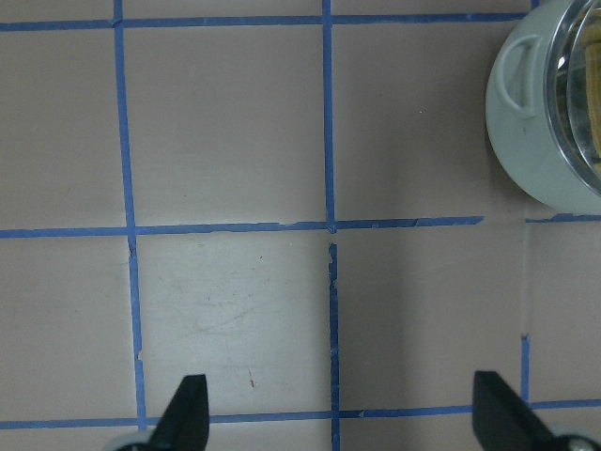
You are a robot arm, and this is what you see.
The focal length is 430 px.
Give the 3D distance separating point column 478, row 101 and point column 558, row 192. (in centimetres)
14.8
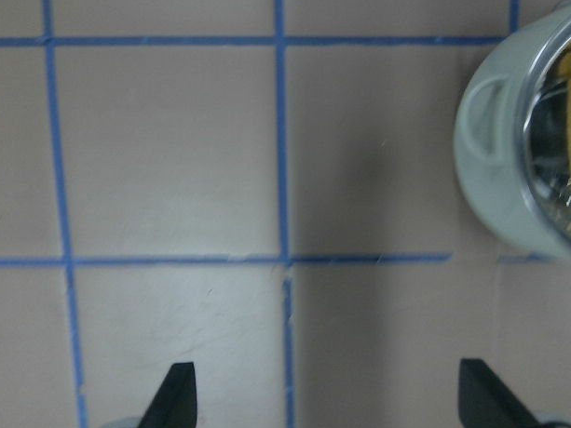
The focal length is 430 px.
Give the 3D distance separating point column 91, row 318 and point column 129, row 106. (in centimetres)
24.6
